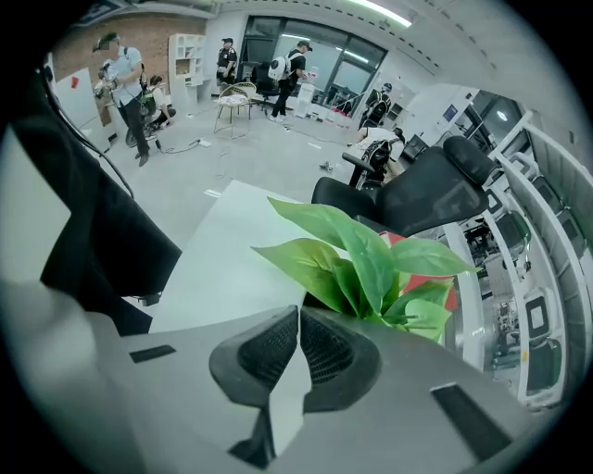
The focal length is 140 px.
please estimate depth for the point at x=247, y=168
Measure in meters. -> 1.50 meters
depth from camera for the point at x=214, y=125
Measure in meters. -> 1.86 meters
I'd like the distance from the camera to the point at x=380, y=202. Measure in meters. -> 0.87 meters
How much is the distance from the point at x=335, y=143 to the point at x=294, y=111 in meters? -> 1.69 meters
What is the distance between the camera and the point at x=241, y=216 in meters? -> 0.24 meters
